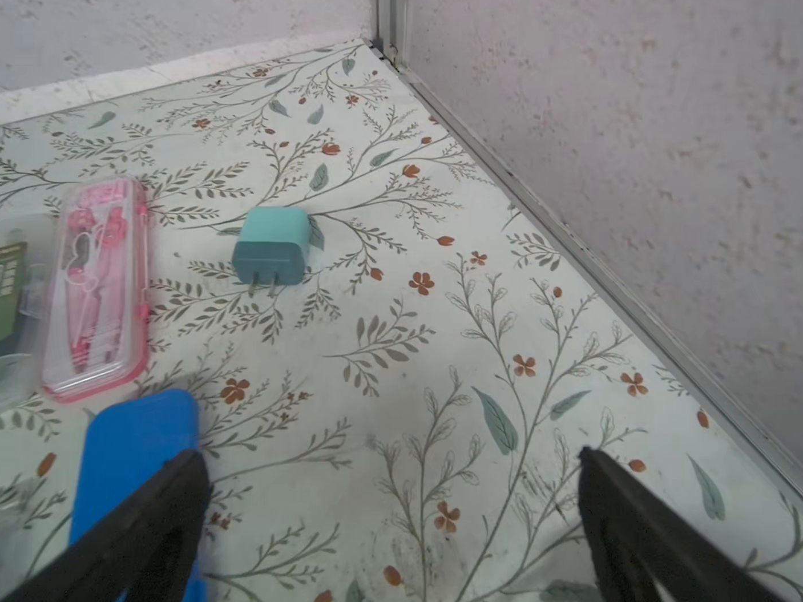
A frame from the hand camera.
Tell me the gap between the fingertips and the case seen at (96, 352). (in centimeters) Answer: 20.9 cm
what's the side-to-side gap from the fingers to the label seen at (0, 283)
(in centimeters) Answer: 24.5 cm to the left
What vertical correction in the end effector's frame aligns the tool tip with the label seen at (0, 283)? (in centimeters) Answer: 3.1 cm down
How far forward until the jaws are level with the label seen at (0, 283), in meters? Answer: 0.140 m
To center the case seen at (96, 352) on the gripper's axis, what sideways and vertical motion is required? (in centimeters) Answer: 17.0 cm to the left and 5.4 cm down
